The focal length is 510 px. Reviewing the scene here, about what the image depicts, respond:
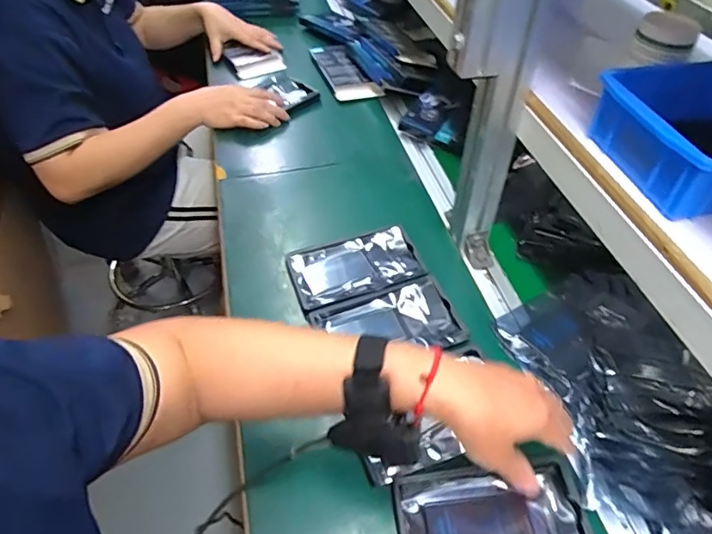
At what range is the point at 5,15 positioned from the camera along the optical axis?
0.67 meters

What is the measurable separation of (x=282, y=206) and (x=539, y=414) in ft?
1.45

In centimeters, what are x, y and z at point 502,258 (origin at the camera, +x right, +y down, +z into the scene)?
(19.3, -1.4, 66.0)

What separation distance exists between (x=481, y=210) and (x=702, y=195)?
27.3cm

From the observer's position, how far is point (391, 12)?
3.217 feet

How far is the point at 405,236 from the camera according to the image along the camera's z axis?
2.162 ft

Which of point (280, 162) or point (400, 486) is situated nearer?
point (400, 486)

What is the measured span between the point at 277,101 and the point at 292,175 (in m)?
0.18

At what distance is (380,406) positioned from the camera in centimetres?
39.6

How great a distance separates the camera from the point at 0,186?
0.95 metres

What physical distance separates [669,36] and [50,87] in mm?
785

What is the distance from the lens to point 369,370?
0.38 meters

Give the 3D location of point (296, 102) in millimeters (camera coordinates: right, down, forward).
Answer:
(-104, -290, 867)

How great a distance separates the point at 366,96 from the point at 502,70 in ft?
1.46

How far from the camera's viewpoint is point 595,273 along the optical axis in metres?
0.62

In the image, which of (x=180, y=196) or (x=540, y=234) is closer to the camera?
(x=540, y=234)

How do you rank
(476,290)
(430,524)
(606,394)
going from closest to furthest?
(430,524), (606,394), (476,290)

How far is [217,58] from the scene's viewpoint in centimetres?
94.2

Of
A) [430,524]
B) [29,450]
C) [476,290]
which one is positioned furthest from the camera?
[476,290]

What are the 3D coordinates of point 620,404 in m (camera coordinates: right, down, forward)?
(0.253, 0.129, 0.492)

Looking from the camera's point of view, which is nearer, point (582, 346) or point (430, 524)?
point (430, 524)

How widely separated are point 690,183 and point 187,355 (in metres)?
0.38

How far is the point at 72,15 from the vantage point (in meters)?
0.71
